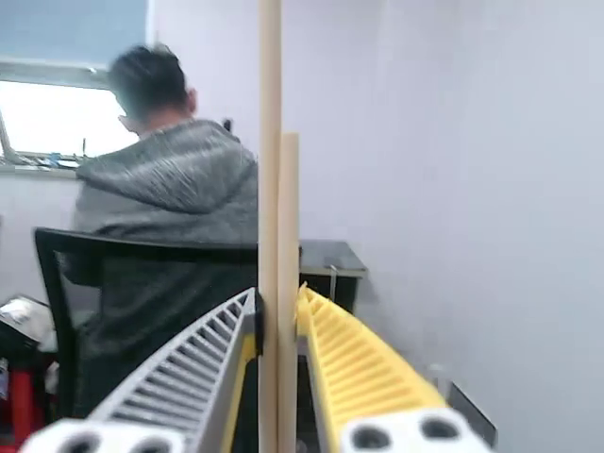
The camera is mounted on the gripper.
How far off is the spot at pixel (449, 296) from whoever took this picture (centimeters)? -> About 134.0 centimeters.
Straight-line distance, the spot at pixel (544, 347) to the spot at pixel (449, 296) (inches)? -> About 15.2 inches.
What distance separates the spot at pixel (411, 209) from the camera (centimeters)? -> About 153.9 centimeters.
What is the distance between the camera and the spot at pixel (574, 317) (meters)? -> About 0.893 meters.
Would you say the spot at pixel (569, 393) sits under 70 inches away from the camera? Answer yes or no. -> Yes.
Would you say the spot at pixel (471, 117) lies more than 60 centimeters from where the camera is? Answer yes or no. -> Yes.
